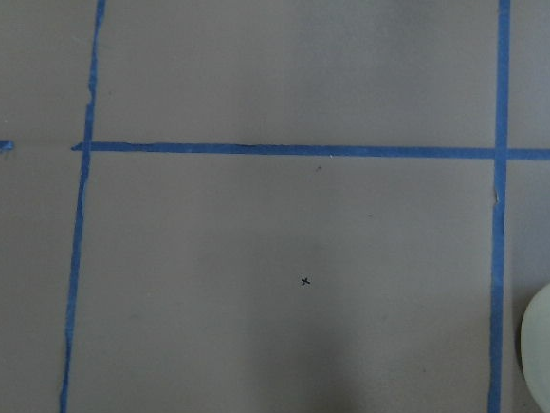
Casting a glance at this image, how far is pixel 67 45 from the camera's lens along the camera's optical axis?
0.468 m

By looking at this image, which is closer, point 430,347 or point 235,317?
point 430,347

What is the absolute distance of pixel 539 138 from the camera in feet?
1.274

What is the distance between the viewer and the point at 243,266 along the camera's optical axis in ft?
1.384

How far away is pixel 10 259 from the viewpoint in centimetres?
46.2

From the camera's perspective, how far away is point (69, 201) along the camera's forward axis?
1.493 ft

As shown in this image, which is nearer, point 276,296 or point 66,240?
point 276,296

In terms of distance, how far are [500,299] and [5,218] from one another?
497mm

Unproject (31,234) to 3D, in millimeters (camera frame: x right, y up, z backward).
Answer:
(-257, -30, -460)

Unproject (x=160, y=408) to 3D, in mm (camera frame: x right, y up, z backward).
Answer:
(-111, -196, -425)

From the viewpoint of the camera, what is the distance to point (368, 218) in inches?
16.00

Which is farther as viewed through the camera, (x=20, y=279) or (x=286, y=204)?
(x=20, y=279)

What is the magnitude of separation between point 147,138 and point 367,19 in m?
0.246

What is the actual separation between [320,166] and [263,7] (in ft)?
0.562

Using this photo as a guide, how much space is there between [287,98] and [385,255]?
0.176m

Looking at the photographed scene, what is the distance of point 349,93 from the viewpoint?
417mm

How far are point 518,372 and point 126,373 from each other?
1.181 ft

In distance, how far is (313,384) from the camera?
1.326 feet

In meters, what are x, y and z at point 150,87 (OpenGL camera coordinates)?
(-0.129, 0.122, -0.449)

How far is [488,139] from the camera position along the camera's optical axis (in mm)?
395

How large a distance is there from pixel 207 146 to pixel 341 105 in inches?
5.40
